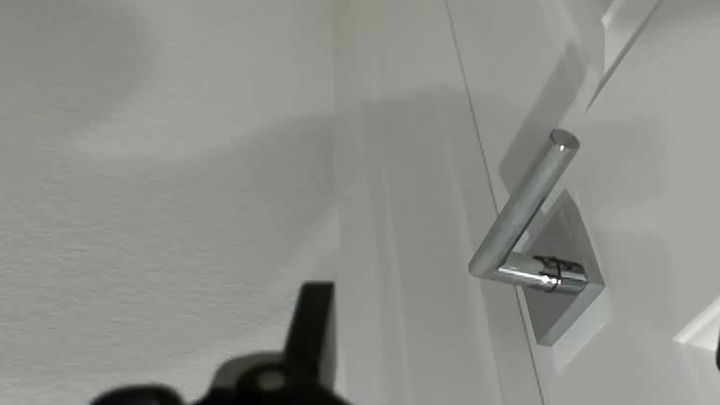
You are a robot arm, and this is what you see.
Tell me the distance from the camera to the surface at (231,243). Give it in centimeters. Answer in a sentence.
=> Relative to the camera, the surface at (231,243) sits at a depth of 65 cm.
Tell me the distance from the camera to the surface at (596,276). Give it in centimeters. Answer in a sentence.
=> Relative to the camera, the surface at (596,276) sits at a depth of 47 cm.
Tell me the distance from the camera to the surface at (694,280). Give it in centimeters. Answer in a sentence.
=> Relative to the camera, the surface at (694,280) sits at a depth of 39 cm.
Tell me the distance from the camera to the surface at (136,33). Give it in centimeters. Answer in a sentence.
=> Relative to the camera, the surface at (136,33) sits at a depth of 83 cm.
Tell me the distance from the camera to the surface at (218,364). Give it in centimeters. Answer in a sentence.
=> Relative to the camera, the surface at (218,364) sits at a depth of 56 cm.
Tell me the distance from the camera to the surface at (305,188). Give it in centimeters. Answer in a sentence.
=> Relative to the camera, the surface at (305,188) sits at a depth of 73 cm.
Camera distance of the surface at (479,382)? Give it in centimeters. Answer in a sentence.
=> Along the camera's viewing axis, the surface at (479,382) is 46 cm out.
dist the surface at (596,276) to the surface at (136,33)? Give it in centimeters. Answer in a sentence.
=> The direct distance between the surface at (596,276) and the surface at (136,33) works out to 60 cm.
